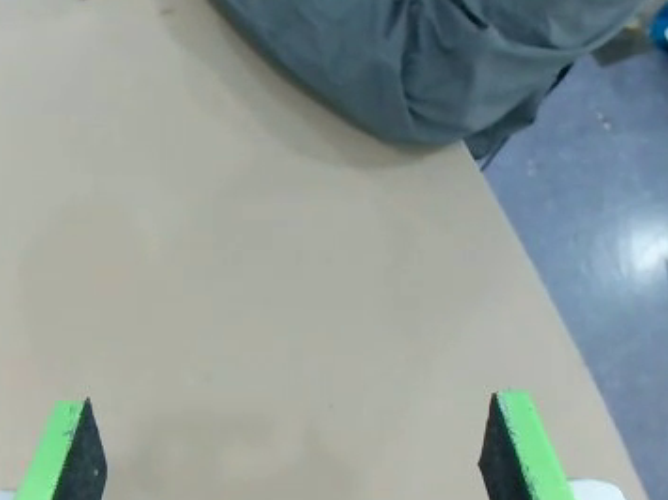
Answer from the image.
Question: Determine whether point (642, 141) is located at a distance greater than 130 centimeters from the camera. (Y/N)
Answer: Y

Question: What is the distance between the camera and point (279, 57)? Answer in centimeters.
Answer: The estimated depth of point (279, 57) from the camera is 51.7 centimeters.

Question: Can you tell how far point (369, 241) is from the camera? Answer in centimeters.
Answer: The distance between the lens and point (369, 241) is 52.5 centimeters.

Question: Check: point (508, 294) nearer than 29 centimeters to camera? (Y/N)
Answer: N

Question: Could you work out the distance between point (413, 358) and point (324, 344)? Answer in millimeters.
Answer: Measured point to point, point (413, 358) and point (324, 344) are 67 millimeters apart.

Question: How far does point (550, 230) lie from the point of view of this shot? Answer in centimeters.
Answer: Relative to the camera, point (550, 230) sits at a depth of 164.3 centimeters.

